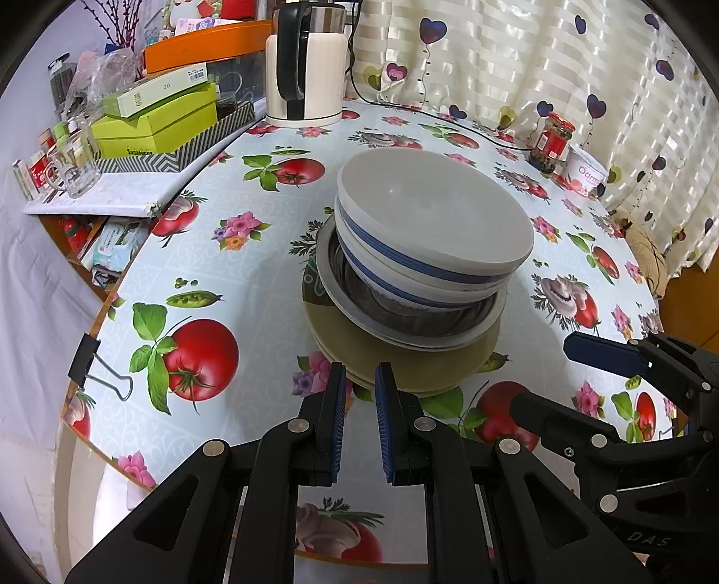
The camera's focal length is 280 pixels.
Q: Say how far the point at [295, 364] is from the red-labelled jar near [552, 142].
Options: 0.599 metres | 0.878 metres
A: 0.599 metres
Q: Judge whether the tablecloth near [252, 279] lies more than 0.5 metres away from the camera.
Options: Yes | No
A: No
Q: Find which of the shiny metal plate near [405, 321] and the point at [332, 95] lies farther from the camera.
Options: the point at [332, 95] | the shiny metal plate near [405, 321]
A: the point at [332, 95]
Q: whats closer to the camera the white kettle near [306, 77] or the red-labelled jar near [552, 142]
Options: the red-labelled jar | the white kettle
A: the white kettle
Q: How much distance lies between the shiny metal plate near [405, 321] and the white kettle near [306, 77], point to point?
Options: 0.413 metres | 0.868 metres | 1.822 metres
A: 0.413 metres
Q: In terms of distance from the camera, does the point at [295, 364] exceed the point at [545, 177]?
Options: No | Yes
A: No
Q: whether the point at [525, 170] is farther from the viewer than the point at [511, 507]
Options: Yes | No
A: Yes
